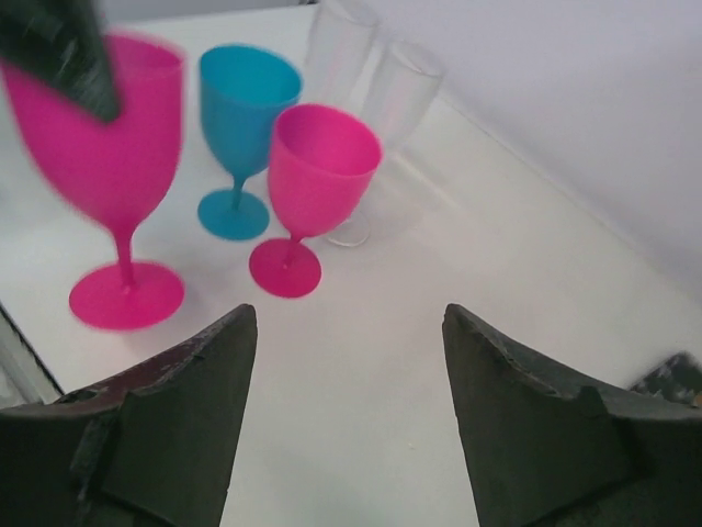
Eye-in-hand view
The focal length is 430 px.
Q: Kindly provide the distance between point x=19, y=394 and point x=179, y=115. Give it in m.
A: About 0.235 m
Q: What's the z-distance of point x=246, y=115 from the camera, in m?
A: About 0.320 m
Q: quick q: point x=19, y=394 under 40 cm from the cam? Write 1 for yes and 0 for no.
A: 1
